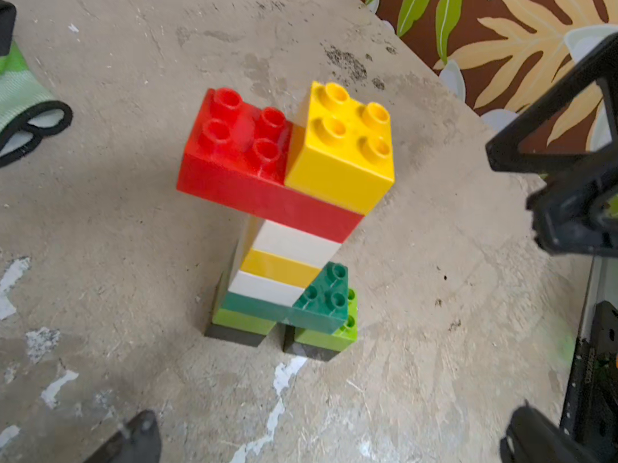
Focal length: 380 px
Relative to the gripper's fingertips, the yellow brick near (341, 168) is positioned 0.000m to the left, 0.047m up and 0.049m forward.
